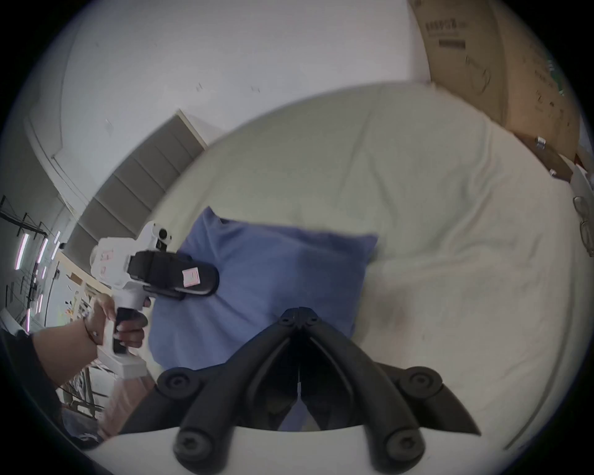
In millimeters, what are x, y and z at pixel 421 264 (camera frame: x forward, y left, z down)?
(140, -120, 25)

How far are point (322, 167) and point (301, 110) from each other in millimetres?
500

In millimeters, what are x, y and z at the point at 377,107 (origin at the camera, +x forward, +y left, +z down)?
(370, -228, -367)

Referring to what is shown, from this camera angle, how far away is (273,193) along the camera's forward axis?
0.970 ft

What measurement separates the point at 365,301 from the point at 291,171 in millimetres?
261

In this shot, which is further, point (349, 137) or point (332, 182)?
point (349, 137)

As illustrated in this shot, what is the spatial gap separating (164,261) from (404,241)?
27.9 centimetres

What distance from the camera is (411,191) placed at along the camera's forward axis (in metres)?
0.19

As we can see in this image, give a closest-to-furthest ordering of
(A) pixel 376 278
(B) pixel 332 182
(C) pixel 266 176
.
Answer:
1. (A) pixel 376 278
2. (B) pixel 332 182
3. (C) pixel 266 176

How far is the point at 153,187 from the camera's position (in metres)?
0.78

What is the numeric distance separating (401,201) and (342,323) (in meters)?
0.16

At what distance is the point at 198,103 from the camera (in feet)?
2.72

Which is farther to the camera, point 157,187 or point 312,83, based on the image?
point 157,187

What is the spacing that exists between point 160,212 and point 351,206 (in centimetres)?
81.6

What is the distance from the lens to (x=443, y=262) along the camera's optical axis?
0.13 metres

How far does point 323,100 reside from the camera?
598 mm

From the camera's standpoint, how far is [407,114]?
0.30 meters

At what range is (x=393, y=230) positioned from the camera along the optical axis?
17.2 centimetres

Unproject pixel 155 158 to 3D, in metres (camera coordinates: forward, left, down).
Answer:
(0.770, 0.861, -0.482)

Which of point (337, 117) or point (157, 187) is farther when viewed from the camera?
point (157, 187)

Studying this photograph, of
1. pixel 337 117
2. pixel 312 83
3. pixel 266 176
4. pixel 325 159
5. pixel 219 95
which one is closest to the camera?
pixel 325 159

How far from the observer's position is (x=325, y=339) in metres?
0.07

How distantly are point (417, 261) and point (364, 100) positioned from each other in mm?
577
